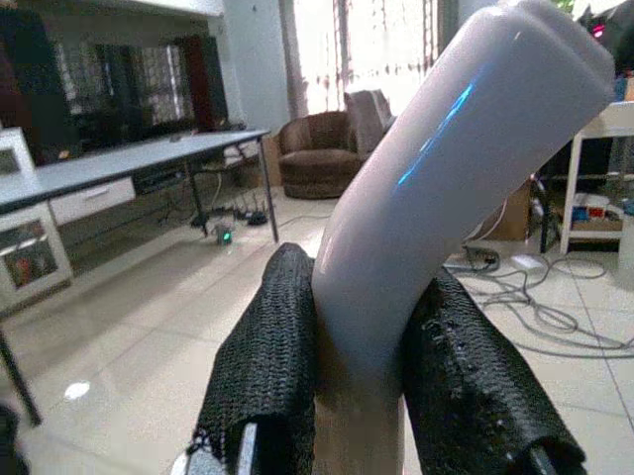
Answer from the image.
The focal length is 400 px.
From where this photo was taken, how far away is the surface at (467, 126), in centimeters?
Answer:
6.4cm
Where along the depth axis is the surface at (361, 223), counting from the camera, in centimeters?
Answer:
7.2cm
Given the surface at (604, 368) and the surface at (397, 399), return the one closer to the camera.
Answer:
the surface at (397, 399)
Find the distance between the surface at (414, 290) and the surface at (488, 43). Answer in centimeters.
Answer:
4.2cm
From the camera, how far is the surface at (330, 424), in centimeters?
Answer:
8.3cm
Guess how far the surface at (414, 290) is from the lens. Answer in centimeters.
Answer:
7.1cm
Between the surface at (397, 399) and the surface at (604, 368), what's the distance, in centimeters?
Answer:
132.5cm
